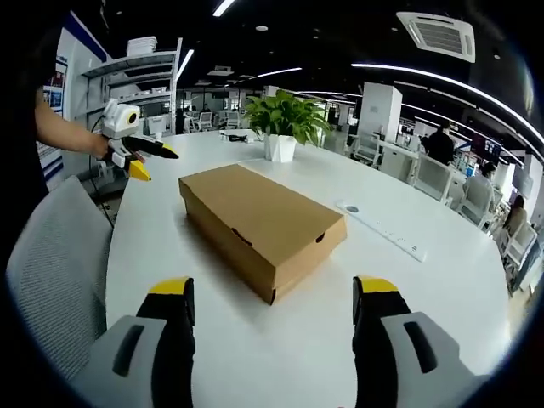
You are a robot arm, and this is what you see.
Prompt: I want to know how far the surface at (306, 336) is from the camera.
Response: approx. 17.7 cm

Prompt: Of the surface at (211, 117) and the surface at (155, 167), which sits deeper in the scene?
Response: the surface at (211, 117)

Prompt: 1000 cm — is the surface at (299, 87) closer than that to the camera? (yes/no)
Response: yes

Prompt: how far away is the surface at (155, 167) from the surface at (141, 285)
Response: approx. 62.2 cm

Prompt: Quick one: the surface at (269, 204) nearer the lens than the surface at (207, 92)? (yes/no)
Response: yes

